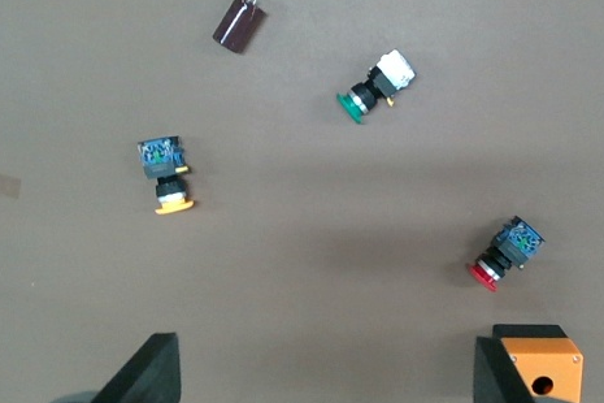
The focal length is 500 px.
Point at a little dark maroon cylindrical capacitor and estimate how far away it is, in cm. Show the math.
Position in the image: (240, 20)
Edge pixels: (225, 14), (253, 31)
Size in pixels = sqrt((253 - 225)**2 + (31 - 14)**2) = 33 px
True size ~ 3.2 cm
Depth = focal length * true size / size in pixels = 500 * 3.2 / 33 = 48.5 cm
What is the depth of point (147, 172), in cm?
51.7
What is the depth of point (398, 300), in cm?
56.2
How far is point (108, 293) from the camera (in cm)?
57.2
